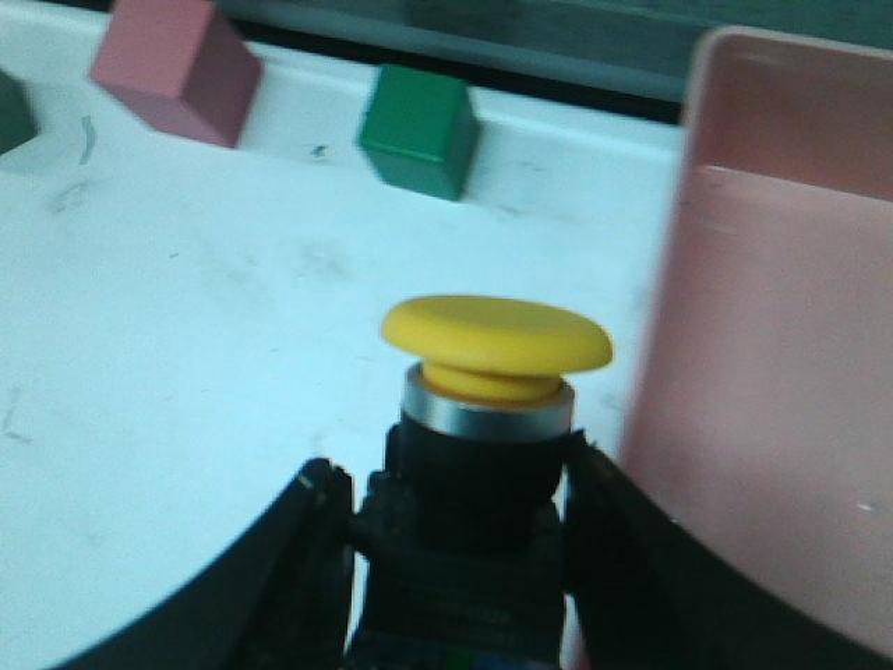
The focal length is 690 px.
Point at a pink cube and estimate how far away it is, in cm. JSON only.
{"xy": [172, 59], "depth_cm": 35.6}
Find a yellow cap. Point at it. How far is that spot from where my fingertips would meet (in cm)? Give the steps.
Where the fingertips would meet: at (459, 507), depth ≈ 11.7 cm
Yellow cap: at (491, 349), depth ≈ 9.6 cm
Ahead = object depth - fingertip depth = 9.6 - 11.7 = -2.1 cm
Right of the fingertips ≈ 0.4 cm
Down from the fingertips ≈ -2.8 cm
Straight-line distance = √(ahead² + right² + down²) = √((-2.1)² + 0.4² + (-2.8)²) = 3.5 cm
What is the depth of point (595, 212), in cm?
36.3
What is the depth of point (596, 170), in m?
0.368
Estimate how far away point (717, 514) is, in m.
0.321
